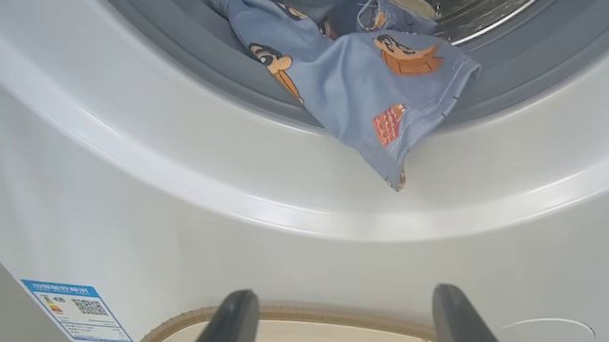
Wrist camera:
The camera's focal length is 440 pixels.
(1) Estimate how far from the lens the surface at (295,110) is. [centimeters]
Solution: 26.7
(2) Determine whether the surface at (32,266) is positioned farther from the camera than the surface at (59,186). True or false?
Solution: true
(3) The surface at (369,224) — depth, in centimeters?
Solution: 30.2
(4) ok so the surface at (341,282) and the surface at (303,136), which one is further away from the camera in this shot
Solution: surface at (341,282)
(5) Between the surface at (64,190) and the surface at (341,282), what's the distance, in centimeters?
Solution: 20.0
